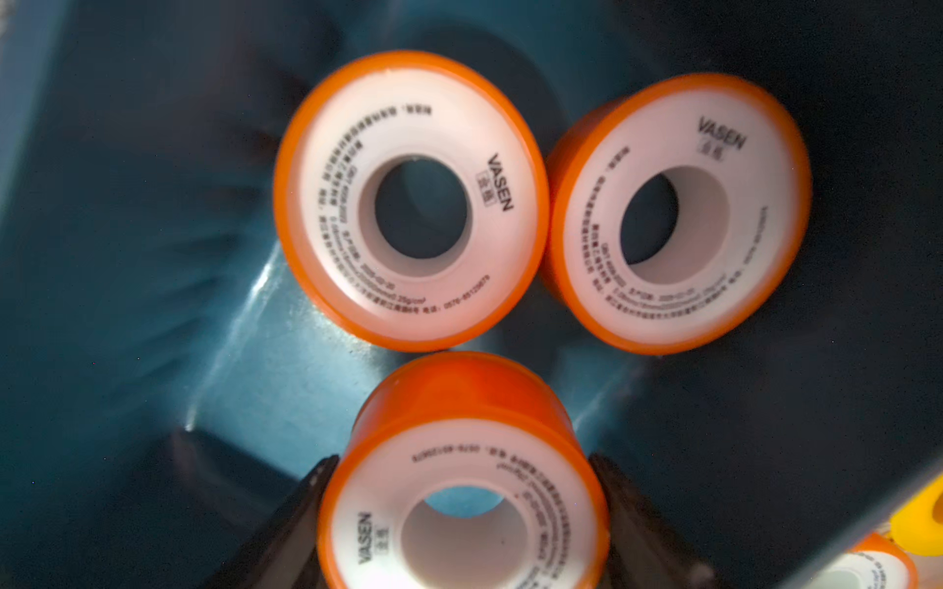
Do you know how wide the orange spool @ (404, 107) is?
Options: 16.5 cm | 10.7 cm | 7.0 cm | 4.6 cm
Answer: 7.0 cm
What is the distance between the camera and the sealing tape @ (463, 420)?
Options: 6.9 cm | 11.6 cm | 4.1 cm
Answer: 6.9 cm
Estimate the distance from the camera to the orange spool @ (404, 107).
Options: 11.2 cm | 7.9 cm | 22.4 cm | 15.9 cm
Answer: 7.9 cm
